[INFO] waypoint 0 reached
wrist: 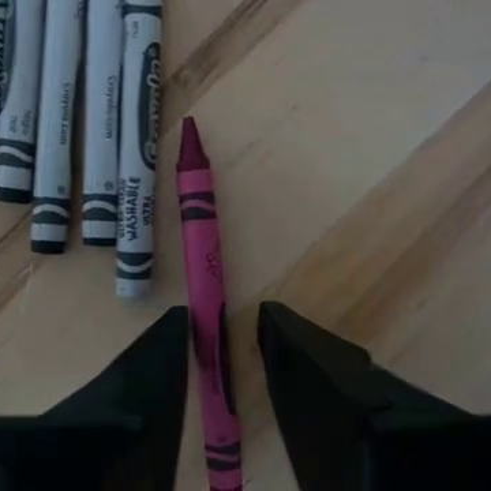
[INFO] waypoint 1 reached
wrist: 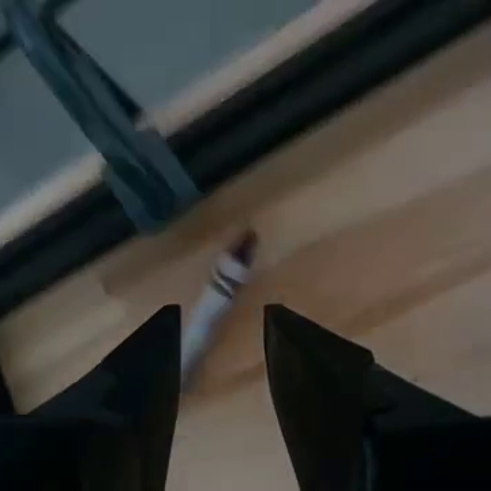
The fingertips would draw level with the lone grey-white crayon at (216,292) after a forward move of 4.5 centimeters.
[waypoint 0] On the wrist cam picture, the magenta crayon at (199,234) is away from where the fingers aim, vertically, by 2.4 centimeters up.
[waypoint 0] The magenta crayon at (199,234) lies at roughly 10.2 centimeters from the camera.
